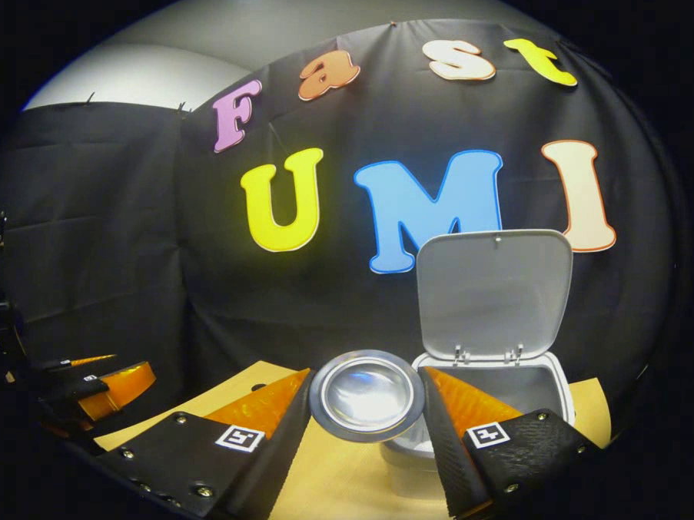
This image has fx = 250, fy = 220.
Which would the camera see as farther away: point (539, 269) or the bin located at (496, 370)?
a: the bin located at (496, 370)
b: point (539, 269)
a
If you measured straight from point (516, 107) to the bin located at (496, 370) with a ruler, what would you get?
a: 131.2 centimetres
b: 595.3 centimetres
c: 279.4 centimetres
d: 61.6 centimetres
d
what is distance of point (309, 99) to the camera
a: 102.9 centimetres
b: 56.9 centimetres
b
How far away from the viewer does point (306, 278) sit?
a: 63.5 centimetres
b: 125.9 centimetres
c: 249.5 centimetres
d: 494.6 centimetres
a
In this photo, does point (246, 352) lie less than 180 centimetres from the point the shot was taken from?
a: Yes
b: No
a
